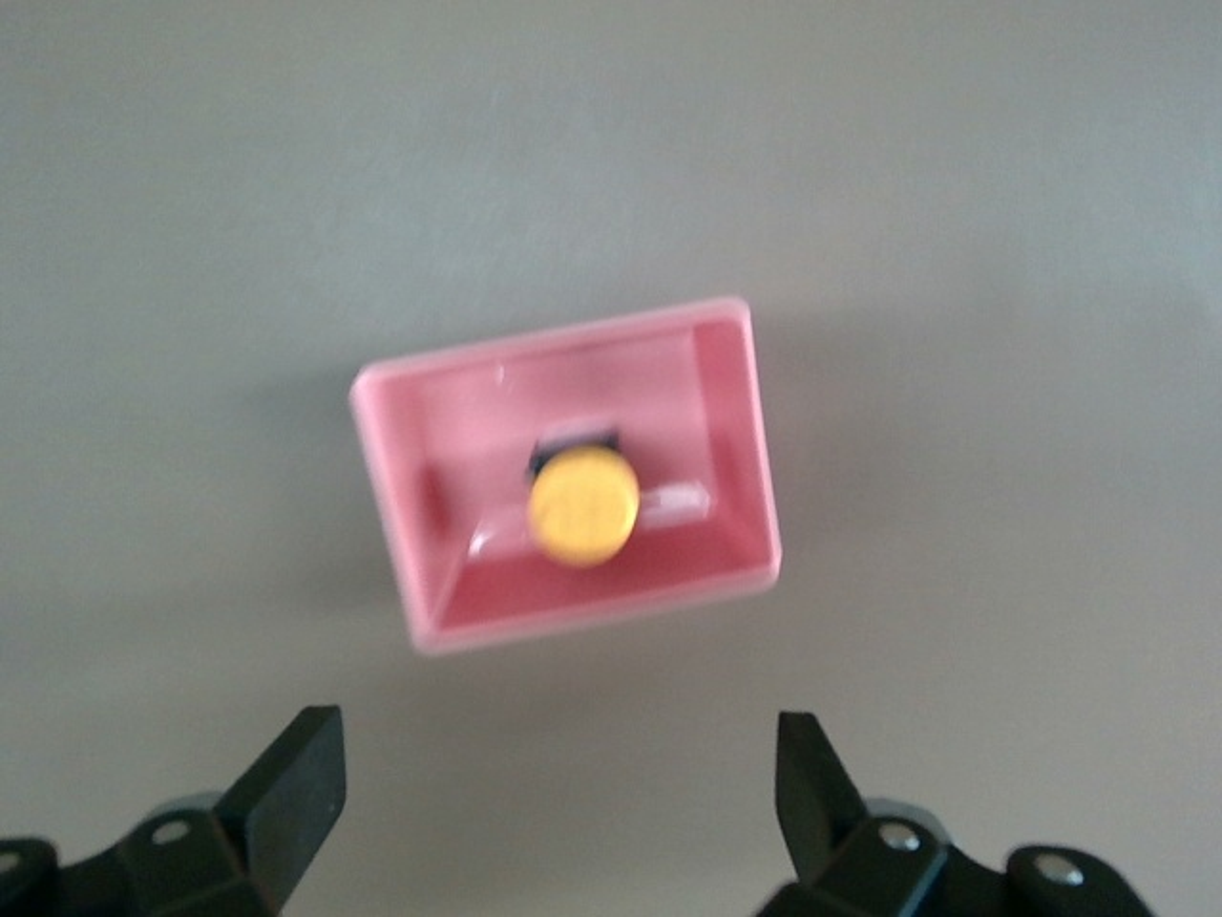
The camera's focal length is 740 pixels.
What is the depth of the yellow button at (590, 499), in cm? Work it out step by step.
True size ≈ 4.1 cm
Edges: (528, 510), (641, 491)
Size in the image = sqrt((641 - 528)^2 + (510 - 491)^2) = 115 px
Depth = focal length * true size / size in the image = 740 * 4.1 / 115 = 26.4 cm
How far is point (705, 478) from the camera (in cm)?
34.8
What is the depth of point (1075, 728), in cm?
39.7
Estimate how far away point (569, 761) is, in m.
0.372
